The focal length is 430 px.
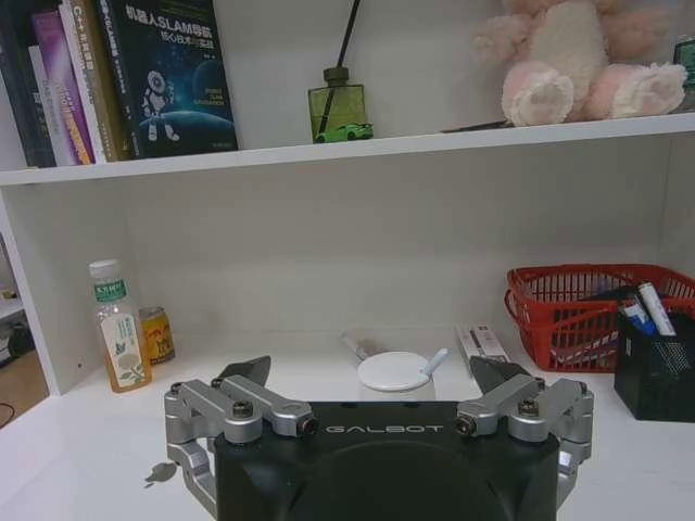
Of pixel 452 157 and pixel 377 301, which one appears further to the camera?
pixel 377 301

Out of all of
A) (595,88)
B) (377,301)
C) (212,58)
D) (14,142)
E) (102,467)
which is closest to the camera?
(102,467)

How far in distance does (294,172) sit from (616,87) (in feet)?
1.560

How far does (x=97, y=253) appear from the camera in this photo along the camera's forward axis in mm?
734

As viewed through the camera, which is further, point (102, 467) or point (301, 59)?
point (301, 59)

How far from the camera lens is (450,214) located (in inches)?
28.31

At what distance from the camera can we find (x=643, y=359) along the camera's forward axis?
1.547 feet

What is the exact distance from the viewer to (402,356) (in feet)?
1.602

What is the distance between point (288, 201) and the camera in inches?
29.69

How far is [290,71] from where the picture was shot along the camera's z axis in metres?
0.692

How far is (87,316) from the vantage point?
0.706 meters

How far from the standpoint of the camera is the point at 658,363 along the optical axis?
46.8 centimetres

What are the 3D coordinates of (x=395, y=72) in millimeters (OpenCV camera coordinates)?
(72, -306, 672)

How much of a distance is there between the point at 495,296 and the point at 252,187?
47.1 cm

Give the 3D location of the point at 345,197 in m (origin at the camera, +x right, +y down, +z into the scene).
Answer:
(-0.007, -0.118, 0.737)

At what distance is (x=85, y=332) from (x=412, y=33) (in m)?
0.715

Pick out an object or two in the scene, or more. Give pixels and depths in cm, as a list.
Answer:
- small bottle (117, 339): 62.1 cm
- red basket (596, 315): 54.9 cm

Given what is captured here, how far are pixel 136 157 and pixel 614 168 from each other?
28.05 inches
